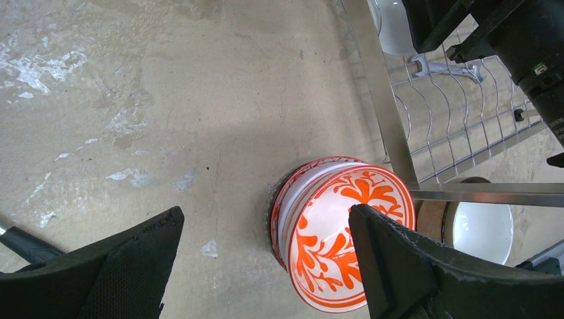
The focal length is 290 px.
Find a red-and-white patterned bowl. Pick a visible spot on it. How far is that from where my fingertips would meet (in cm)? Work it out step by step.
Where the fingertips would meet: at (271, 210), depth ≈ 14.8 cm
Red-and-white patterned bowl: at (326, 246), depth ≈ 25.3 cm
Ahead = object depth - fingertip depth = 25.3 - 14.8 = 10.5 cm
Right of the fingertips ≈ 4.3 cm
Down from the fingertips ≈ 5.0 cm
Total distance = √(ahead² + right² + down²) = √(10.5² + 4.3² + 5.0²) = 12.4 cm
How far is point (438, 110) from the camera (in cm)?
42.4
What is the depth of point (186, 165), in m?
0.270
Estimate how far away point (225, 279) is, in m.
0.281
